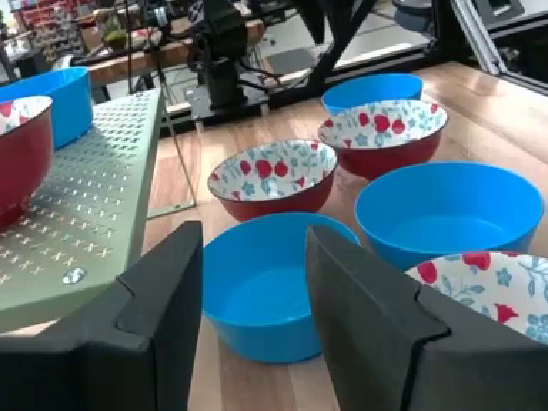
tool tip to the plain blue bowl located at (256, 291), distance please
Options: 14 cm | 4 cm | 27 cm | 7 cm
27 cm
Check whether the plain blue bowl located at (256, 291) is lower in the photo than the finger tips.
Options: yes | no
yes
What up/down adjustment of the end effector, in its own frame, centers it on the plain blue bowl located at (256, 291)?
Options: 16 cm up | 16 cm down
16 cm down
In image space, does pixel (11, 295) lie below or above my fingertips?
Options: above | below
below
